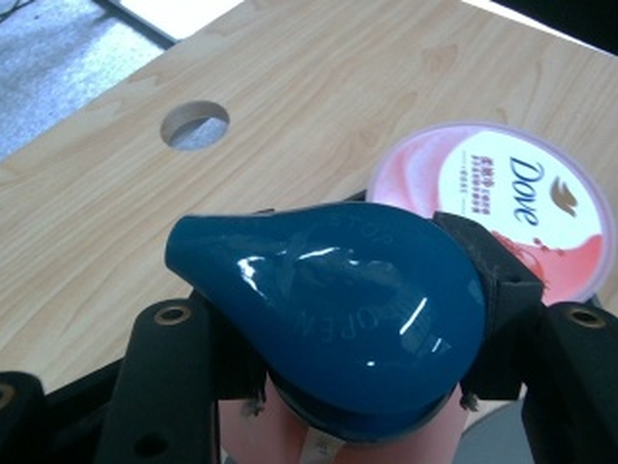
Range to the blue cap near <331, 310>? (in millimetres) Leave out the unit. 69
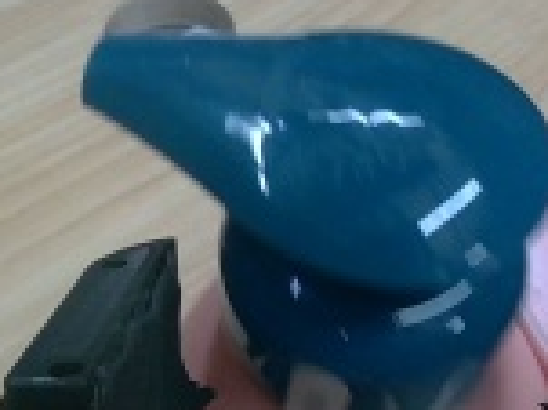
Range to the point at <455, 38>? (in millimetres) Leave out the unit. 309
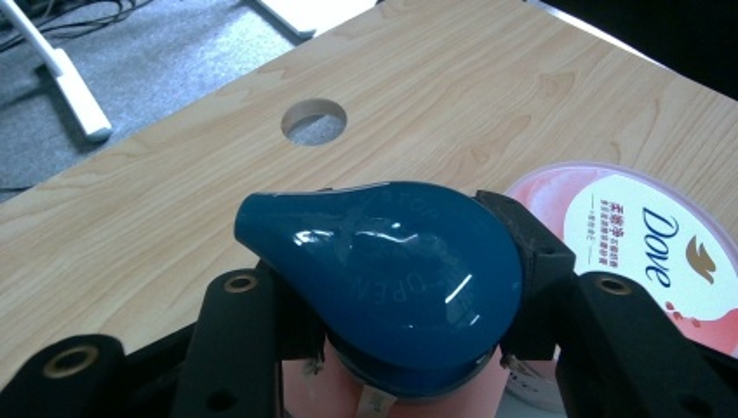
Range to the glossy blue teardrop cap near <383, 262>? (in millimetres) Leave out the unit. 69
